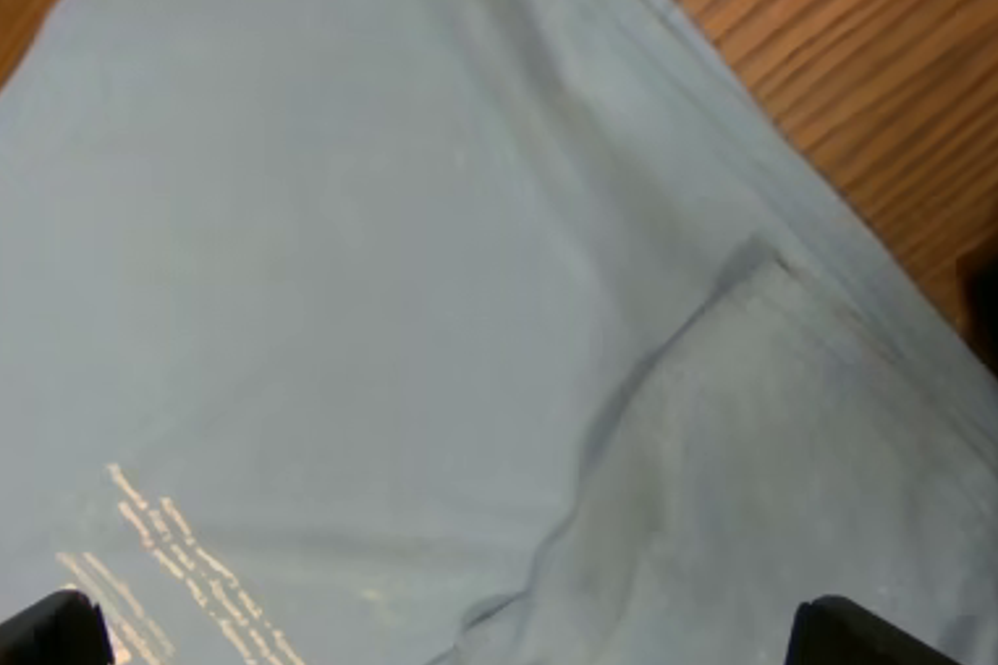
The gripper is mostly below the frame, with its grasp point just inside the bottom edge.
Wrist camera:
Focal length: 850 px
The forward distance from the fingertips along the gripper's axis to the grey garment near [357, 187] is 199 millimeters.
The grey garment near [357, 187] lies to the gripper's left.
